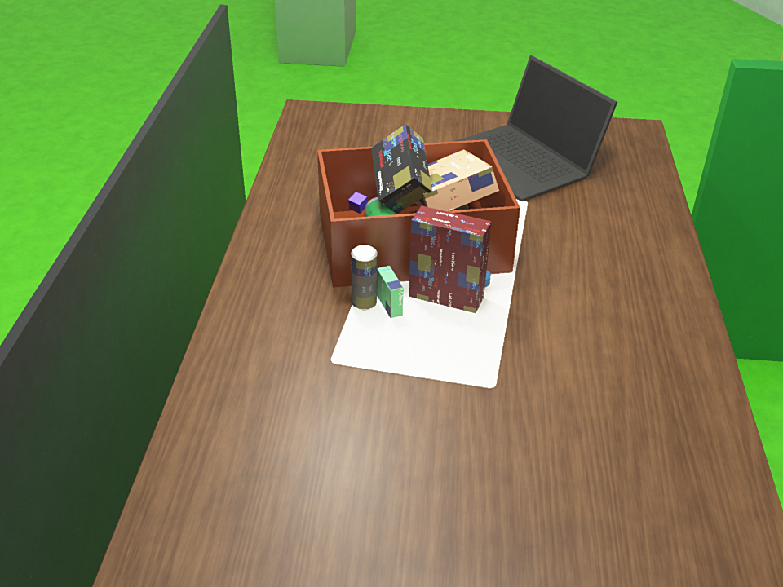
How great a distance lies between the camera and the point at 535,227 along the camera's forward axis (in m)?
2.18

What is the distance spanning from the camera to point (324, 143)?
2491 millimetres

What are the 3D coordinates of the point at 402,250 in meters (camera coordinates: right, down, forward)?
(0.023, -0.091, 1.951)

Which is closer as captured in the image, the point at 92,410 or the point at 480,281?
the point at 92,410

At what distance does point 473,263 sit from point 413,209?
0.42 metres

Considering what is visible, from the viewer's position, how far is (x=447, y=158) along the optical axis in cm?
214.1

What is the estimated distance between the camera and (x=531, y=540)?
1.47 m

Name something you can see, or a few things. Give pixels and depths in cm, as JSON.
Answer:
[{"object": "box", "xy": [458, 182], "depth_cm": 197.1}]

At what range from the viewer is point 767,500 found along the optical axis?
1.54 metres

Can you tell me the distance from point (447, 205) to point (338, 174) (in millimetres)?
308

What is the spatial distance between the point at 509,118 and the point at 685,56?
296.6 cm

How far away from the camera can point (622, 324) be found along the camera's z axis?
1.90 m

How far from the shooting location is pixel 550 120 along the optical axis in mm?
2433

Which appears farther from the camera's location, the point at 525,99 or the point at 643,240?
the point at 525,99

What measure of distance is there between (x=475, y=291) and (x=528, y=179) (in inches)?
21.88

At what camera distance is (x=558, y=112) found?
2410 millimetres

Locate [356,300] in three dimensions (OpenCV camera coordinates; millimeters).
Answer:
(-72, 14, 1907)

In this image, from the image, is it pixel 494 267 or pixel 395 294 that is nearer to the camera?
pixel 395 294
